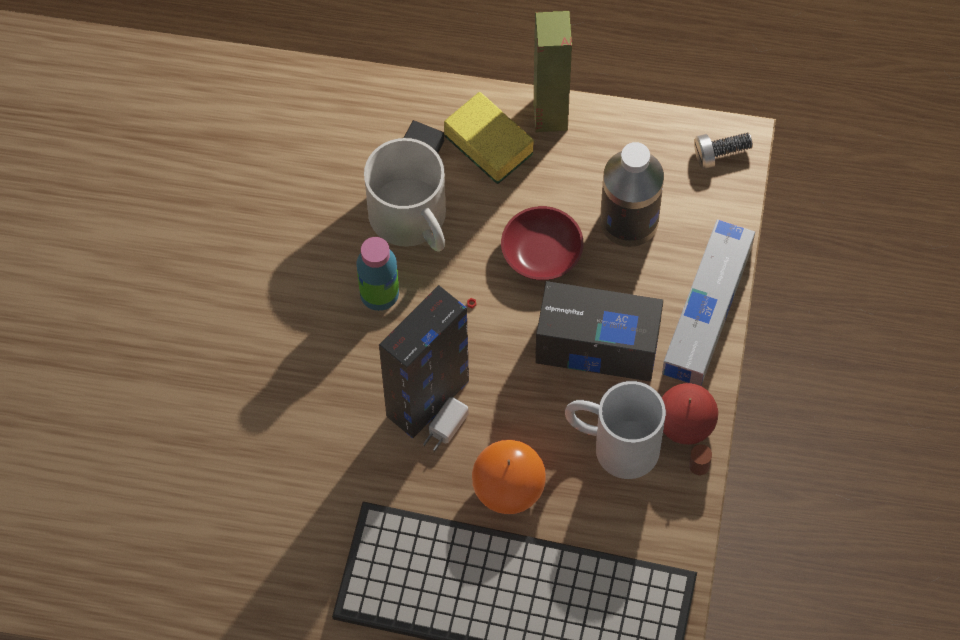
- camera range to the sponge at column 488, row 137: 2.8 metres
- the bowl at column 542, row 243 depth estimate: 2.8 metres
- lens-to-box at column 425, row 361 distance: 2.6 metres
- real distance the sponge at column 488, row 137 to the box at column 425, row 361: 0.4 metres
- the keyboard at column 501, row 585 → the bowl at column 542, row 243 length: 0.4 metres
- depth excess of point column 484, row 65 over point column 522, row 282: 1.2 metres
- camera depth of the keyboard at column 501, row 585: 2.6 metres
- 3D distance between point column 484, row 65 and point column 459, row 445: 1.4 metres
